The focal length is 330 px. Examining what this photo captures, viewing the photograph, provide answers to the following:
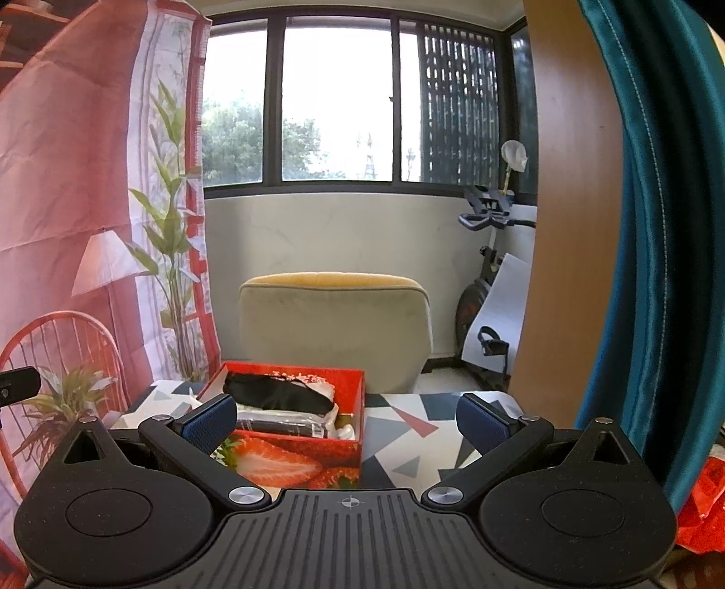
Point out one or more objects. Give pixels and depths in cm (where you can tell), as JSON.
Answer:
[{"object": "tabletop", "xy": [408, 434], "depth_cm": 68.9}, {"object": "teal curtain", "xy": [657, 226]}, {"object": "black soft cloth", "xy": [277, 394], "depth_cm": 64.1}, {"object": "dark-framed window", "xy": [337, 99]}, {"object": "beige armchair", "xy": [335, 330], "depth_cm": 72.7}, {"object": "exercise bike", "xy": [487, 254], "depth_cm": 157.1}]

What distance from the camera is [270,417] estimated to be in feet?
1.675

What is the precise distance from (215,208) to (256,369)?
4.651 ft

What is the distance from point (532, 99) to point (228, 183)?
196.7 cm

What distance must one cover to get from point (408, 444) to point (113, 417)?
0.701 m

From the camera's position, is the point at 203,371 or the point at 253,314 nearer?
the point at 253,314

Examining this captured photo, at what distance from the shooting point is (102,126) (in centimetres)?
52.9

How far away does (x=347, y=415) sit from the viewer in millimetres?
719

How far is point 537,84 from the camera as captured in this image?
58.5 cm

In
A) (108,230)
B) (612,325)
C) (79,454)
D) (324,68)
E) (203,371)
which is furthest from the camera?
(324,68)

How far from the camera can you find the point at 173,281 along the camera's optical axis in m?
0.928

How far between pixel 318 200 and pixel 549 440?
1876 mm

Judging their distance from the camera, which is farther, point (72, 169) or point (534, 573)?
point (72, 169)

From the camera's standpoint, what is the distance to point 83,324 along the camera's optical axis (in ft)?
1.871

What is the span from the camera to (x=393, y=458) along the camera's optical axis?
2.043 ft

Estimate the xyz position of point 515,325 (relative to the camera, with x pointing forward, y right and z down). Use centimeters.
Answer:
(134.6, 73.5, 3.1)

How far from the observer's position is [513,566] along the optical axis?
3.7 cm

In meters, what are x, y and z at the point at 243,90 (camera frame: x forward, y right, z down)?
(1.670, -0.632, -1.396)
